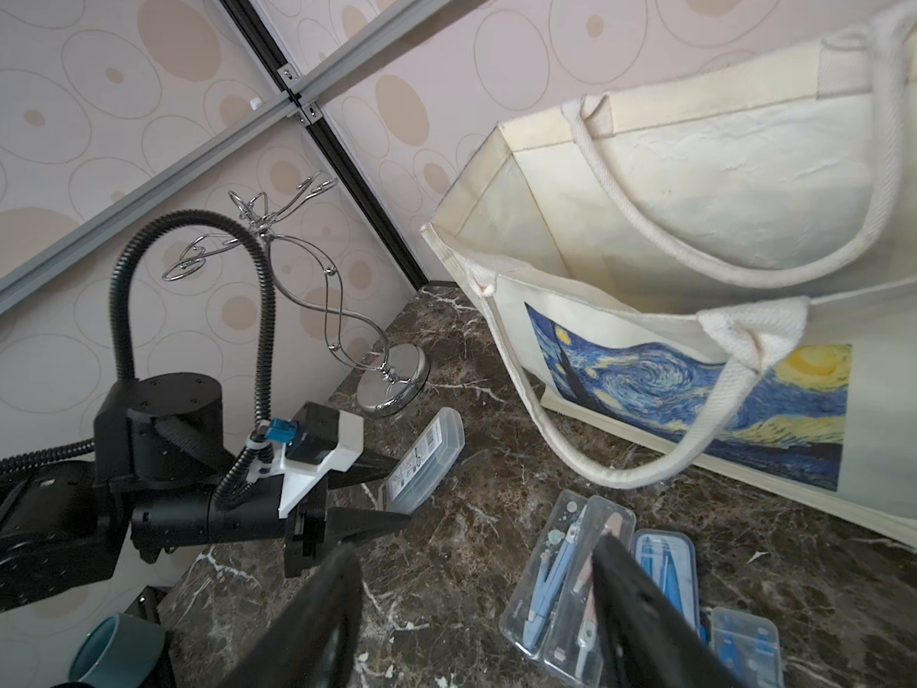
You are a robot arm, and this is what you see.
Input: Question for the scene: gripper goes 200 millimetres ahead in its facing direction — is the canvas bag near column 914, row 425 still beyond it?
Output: no
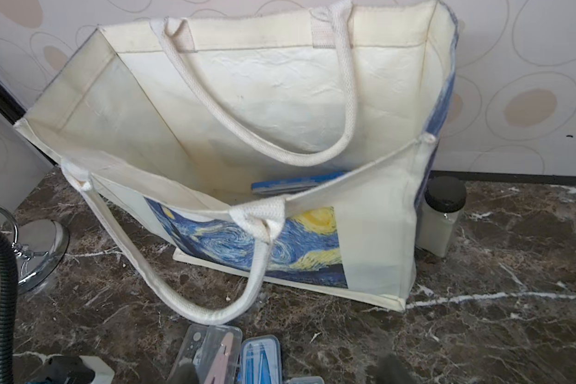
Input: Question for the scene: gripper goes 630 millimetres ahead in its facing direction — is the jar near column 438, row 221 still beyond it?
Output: no
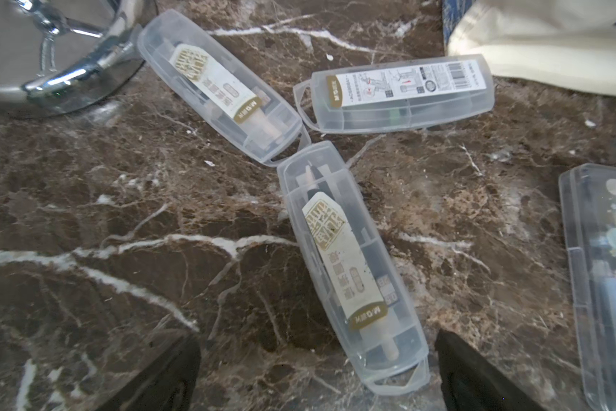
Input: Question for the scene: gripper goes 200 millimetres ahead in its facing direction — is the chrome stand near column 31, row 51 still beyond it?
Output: no
